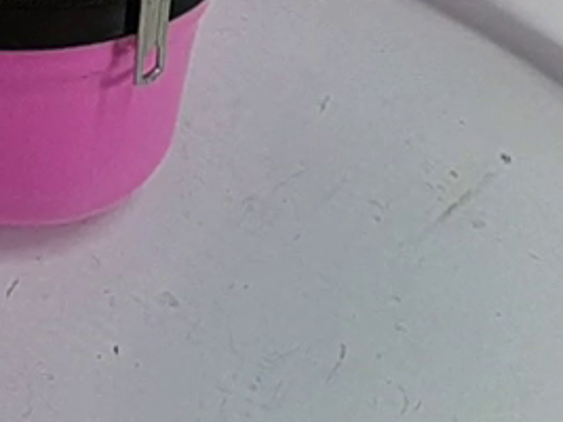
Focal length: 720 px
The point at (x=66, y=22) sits 172 millimeters from the camera.
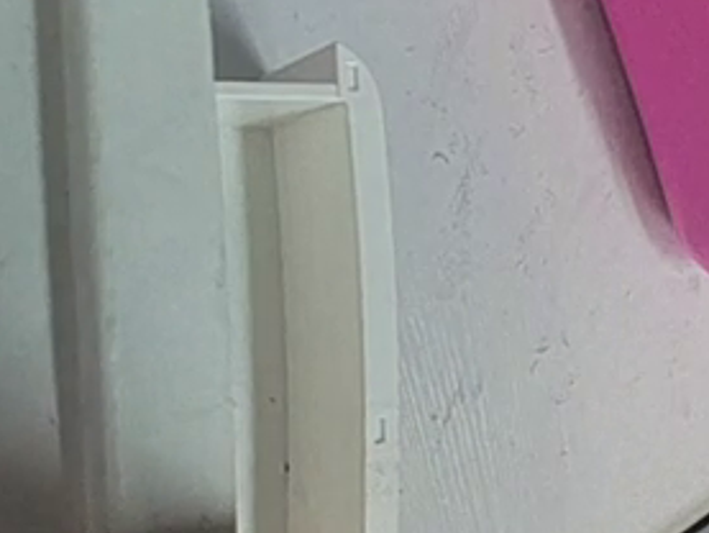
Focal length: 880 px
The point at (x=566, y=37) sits 441 millimeters from the camera.
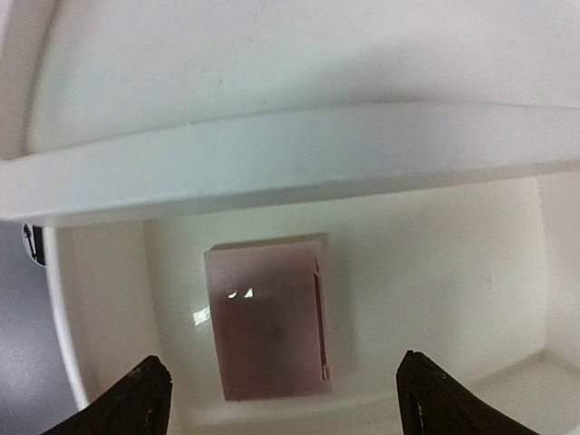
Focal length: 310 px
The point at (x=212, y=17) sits 73 millimeters from the camera.
